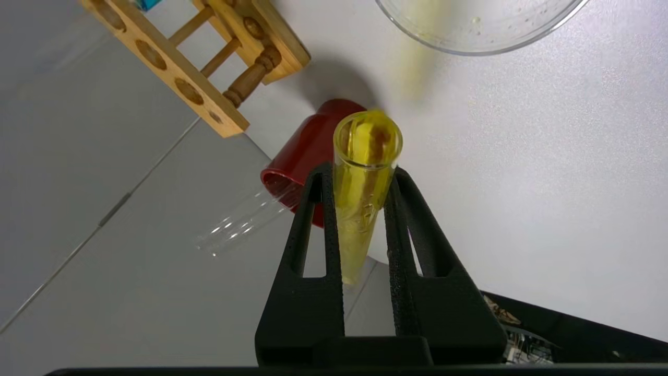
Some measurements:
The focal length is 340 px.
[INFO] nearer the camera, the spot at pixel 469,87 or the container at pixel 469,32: The container at pixel 469,32
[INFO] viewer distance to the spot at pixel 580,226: 26cm
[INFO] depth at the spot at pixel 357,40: 23cm
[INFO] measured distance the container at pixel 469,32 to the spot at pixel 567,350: 101cm
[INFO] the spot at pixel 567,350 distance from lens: 85cm
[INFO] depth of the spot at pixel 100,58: 36cm
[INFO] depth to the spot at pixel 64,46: 34cm
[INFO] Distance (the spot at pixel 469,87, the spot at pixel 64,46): 39cm
